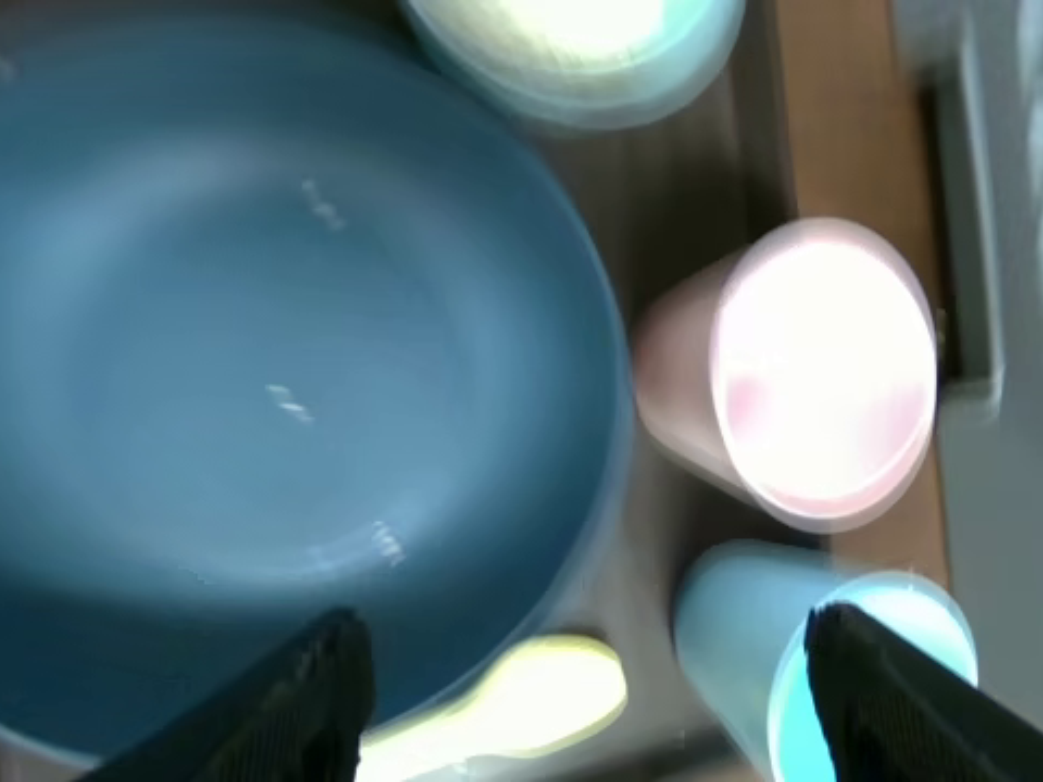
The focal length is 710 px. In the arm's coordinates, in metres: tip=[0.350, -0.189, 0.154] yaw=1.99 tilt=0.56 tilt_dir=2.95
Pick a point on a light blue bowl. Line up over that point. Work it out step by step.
Light blue bowl: pixel (259, 413)
Where the gripper would land: (428, 486)
Gap right in the picture ≈ -0.054 m
Gap up in the picture ≈ 0.025 m
Picture right, in the arm's axes = (cos(yaw), sin(yaw)) = (cos(1.99), sin(1.99)) = (-0.407, 0.913)
Picture up, in the arm's axes = (-sin(yaw), cos(yaw)) = (-0.913, -0.407)
Move = gap right · picture right + gap up · picture up = -0.054 · (-0.407, 0.913) + 0.025 · (-0.913, -0.407) = (-0.001, -0.059) m
New position = tip + move = (0.350, -0.189) + (-0.001, -0.059) = (0.349, -0.248) m
Length of the move = √((-0.001)² + (-0.059)²) = 0.059 m
Lined up to begin with (within 0.02 m)? 0.059 ≥ 0.02, so no
